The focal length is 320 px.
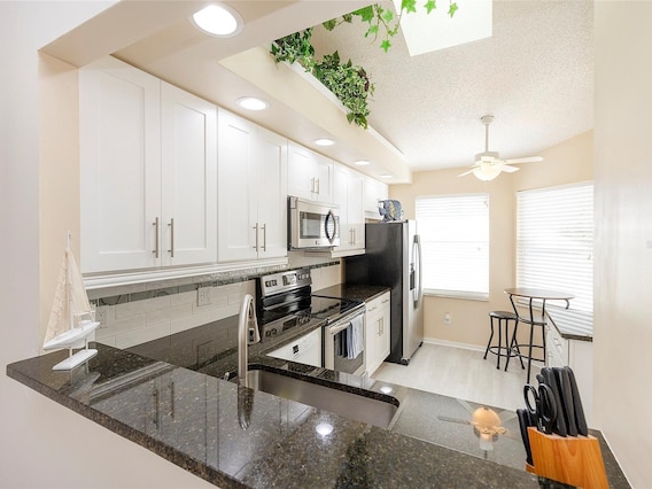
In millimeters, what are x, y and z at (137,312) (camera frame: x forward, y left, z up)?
(1736, 1036, -374)

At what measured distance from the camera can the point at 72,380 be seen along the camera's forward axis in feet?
3.23

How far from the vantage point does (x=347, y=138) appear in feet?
8.40

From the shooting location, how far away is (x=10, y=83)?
1225mm

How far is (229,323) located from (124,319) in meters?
0.71

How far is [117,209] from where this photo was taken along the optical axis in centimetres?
132

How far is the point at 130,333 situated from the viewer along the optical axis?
170 centimetres

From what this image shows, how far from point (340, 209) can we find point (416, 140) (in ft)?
3.86

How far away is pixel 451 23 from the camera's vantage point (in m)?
1.83

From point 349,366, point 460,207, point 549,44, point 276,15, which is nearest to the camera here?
point 276,15

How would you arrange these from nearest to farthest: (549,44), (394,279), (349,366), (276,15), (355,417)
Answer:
(276,15) < (355,417) < (549,44) < (349,366) < (394,279)

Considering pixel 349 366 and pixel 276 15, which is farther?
pixel 349 366

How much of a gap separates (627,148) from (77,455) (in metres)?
1.71

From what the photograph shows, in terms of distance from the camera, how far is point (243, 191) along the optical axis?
1.99 m

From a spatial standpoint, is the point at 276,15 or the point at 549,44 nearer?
the point at 276,15

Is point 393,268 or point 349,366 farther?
point 393,268

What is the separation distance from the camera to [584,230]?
136 inches

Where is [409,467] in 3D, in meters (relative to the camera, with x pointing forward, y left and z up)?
(0.61, -0.16, -0.42)

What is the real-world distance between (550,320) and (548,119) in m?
1.87

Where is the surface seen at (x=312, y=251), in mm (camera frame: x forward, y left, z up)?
(3020, 128, -71)

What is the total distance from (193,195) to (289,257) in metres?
1.47

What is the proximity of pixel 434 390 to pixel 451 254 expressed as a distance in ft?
6.90

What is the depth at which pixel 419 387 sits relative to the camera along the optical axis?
11.3ft
